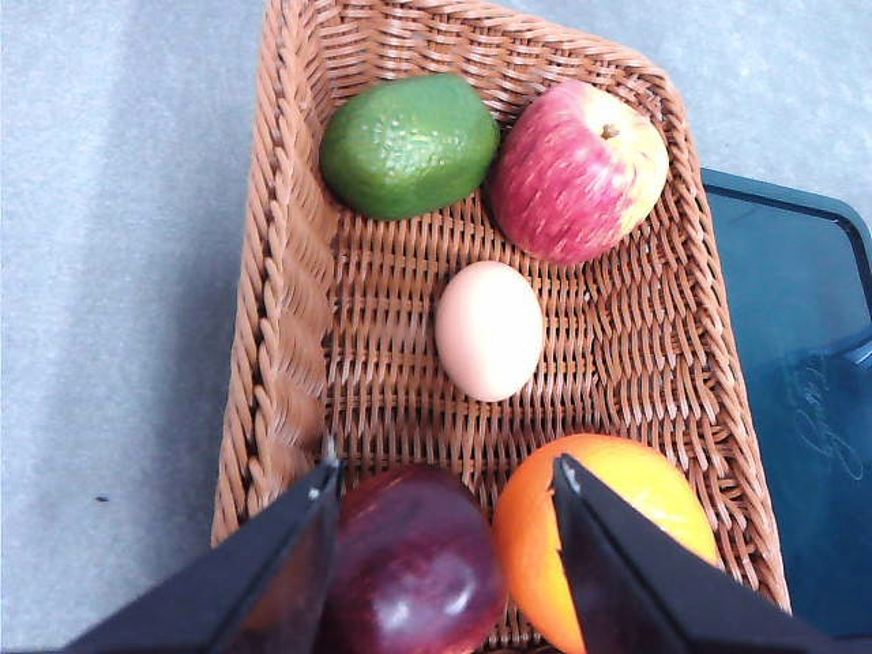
[request] Tell me the width of the bumpy green avocado in the real world.
[reply] 5.4 cm
[request] How long is the bumpy green avocado, measured along its longest visible side?
[reply] 7.6 cm
[request] What's the grasp width for the smooth pale egg?
[reply] 4.4 cm
[request] Is the red-and-yellow apple more than 4 cm wide, edge to edge? True or false?
[reply] true
[request] Work out which of the basket and the bumpy green avocado is closer to the camera.
[reply] the basket
[request] Estimate how far from the lens the smooth pale egg is.
[reply] 24.0 cm
